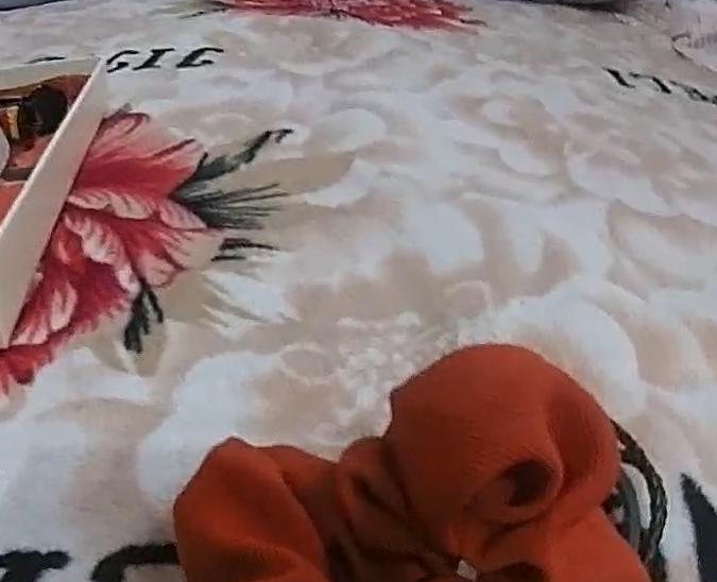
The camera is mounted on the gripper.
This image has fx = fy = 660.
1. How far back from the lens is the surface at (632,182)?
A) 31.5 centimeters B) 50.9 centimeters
A
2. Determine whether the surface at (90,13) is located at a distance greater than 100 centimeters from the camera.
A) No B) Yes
A
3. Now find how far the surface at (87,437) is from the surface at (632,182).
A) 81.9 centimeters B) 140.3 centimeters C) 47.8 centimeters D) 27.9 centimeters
D
